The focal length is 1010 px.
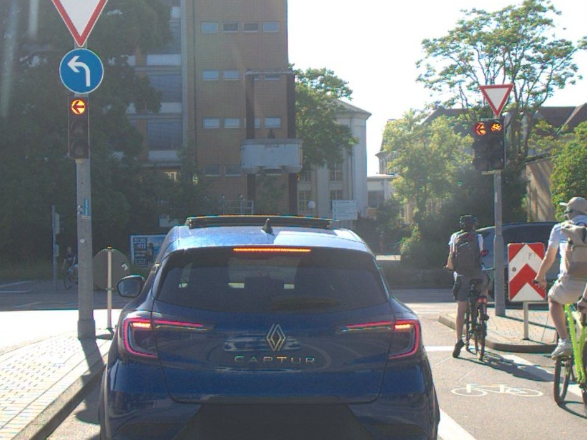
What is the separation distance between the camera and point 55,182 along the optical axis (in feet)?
168

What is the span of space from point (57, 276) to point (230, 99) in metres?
38.7

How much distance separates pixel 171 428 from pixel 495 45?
65193 millimetres

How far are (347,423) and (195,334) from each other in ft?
2.77

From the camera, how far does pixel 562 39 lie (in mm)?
70328

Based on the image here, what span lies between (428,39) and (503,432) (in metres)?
63.0

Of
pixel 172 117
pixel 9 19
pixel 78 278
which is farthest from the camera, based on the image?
pixel 172 117

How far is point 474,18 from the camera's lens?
67.4 meters

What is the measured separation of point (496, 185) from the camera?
128ft

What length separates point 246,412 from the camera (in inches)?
191

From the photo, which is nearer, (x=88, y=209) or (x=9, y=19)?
(x=88, y=209)

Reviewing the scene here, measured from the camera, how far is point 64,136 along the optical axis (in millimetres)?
64007

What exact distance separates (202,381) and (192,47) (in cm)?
7626

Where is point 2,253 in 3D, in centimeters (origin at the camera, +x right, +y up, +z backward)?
(-1821, -200, -6225)

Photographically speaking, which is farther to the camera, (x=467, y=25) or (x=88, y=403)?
(x=467, y=25)

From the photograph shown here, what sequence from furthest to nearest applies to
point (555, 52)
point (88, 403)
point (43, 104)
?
point (555, 52), point (43, 104), point (88, 403)

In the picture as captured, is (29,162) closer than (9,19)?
Yes

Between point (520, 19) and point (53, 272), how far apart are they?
3517 cm

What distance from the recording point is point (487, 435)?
783cm

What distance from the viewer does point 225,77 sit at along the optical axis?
79761 millimetres

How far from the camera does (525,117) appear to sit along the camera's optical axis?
72.0 meters

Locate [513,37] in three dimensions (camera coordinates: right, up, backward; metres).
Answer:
(14.22, 11.28, -65.49)

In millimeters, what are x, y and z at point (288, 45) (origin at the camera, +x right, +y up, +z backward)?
(-415, 13198, -80057)
